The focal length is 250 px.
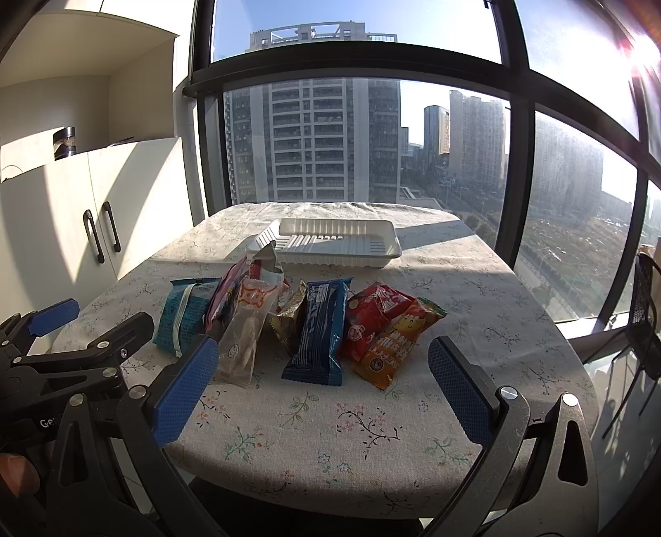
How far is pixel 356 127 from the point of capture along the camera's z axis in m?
0.772

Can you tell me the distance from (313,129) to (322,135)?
1.54 inches

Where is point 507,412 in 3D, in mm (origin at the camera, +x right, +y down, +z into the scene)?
(55, 43, 53)

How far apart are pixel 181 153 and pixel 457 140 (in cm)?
95.0

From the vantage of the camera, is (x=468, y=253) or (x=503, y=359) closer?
(x=503, y=359)

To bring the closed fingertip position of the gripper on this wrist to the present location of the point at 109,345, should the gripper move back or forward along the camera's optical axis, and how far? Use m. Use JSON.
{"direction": "back", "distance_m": 0.041}

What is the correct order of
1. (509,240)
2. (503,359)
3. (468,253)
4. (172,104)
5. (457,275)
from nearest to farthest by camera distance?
(503,359)
(457,275)
(468,253)
(172,104)
(509,240)

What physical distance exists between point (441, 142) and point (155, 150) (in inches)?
36.22

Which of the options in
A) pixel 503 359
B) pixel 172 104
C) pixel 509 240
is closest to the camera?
pixel 503 359

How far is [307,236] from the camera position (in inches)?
22.62

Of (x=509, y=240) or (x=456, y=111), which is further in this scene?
(x=509, y=240)

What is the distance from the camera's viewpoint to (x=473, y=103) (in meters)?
0.643

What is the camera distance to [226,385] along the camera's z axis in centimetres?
22.5

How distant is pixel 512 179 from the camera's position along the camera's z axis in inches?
27.50

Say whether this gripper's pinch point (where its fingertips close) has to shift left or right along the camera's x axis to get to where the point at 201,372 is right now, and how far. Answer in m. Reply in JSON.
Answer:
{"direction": "left", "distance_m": 0.050}

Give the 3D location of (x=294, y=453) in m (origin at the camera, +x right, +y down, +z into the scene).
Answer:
(-0.024, 0.147, 0.164)

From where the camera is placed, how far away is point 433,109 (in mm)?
691

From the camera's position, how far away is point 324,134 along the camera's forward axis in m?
0.799

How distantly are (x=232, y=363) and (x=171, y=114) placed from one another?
859mm

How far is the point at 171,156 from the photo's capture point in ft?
2.180

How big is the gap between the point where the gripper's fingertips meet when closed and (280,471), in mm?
126

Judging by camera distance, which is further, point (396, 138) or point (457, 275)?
point (396, 138)

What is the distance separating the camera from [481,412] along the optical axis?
6.0 centimetres

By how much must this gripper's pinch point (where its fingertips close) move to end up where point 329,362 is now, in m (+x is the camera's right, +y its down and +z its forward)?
(0.004, 0.054, 0.106)

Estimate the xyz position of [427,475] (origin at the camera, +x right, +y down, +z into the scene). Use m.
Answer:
(0.079, 0.159, 0.137)

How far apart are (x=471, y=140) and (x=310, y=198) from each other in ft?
2.061

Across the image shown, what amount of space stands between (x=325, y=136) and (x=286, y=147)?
0.473ft
